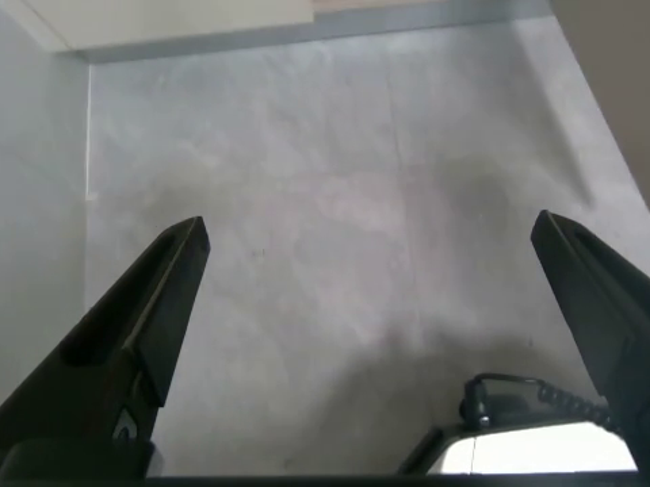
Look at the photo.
The z-distance from the camera to the surface at 545,321 is 69.1 cm.
Along the camera's viewing axis, the surface at 76,183 is 78.0 cm out.
Seen from the camera, the surface at 377,33 lies at a depth of 84.5 cm.
The distance of the surface at 545,321 from the surface at 109,249 is about 74.4 cm.
